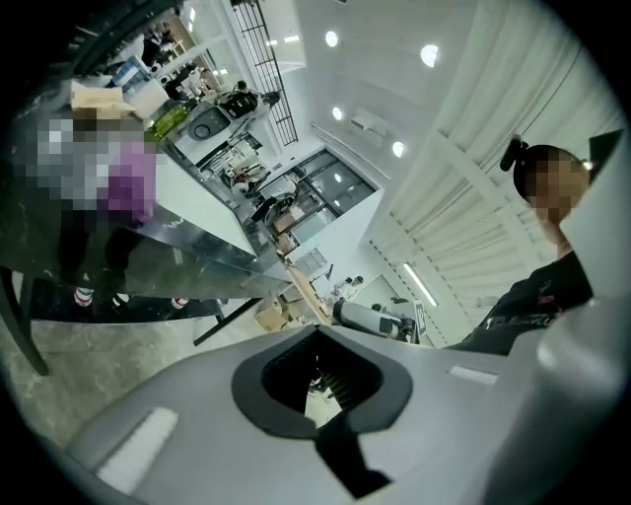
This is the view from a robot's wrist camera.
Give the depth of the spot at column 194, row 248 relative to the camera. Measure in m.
Approximately 0.22 metres.
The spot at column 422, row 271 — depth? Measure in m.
2.96 metres, roughly.
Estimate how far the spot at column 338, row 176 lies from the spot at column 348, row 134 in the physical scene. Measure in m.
Estimated: 1.68 metres.
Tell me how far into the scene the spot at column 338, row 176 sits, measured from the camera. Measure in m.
The camera is 5.54 metres from the spot at column 338, row 176.
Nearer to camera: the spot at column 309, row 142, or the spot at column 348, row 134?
It's the spot at column 348, row 134.
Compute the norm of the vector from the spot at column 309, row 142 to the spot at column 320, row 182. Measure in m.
About 2.19 metres apart.
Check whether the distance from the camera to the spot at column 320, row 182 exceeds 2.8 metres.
Yes.
